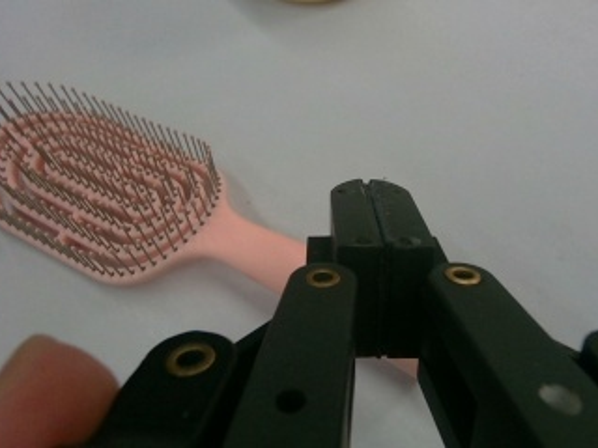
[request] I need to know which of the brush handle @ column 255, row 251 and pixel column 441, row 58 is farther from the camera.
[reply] Pixel column 441, row 58
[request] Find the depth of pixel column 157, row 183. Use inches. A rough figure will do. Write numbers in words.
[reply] Eight inches
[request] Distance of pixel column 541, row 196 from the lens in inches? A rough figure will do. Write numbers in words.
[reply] Eight inches
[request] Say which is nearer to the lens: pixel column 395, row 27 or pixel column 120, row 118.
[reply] Pixel column 120, row 118
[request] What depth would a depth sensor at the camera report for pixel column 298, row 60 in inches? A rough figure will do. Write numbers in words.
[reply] Ten inches
